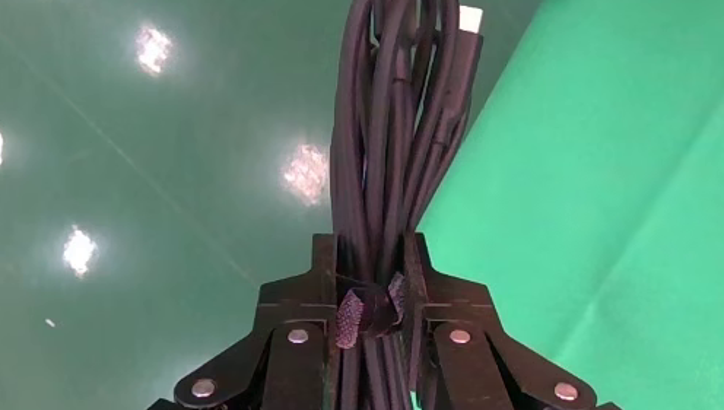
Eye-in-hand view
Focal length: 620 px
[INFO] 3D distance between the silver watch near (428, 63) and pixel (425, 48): Not in view.
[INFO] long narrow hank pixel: (397, 164)
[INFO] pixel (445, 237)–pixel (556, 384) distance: 178 mm.
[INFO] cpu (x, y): Not found.
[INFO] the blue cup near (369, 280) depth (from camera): Not found.
